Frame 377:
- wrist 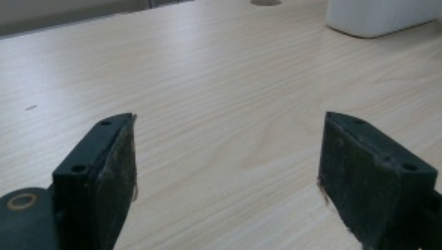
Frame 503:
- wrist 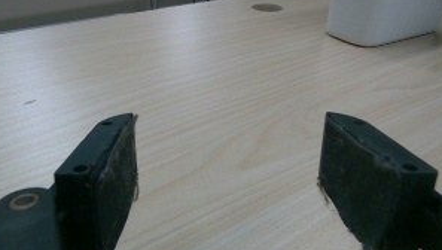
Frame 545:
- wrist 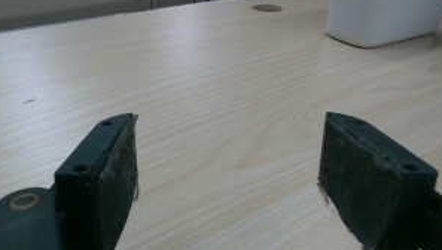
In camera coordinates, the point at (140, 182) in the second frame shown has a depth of 17.8 cm.
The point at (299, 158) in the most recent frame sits 20.3 cm from the camera.
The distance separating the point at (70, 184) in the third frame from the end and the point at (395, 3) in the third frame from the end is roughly 37.6 cm.
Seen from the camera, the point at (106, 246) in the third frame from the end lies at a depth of 7.4 cm.
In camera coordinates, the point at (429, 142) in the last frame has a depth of 22.4 cm.
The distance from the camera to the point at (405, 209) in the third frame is 7.1 cm.
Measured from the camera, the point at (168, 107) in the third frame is 24.5 cm away.
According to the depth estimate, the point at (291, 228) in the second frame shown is 15.8 cm from the camera.
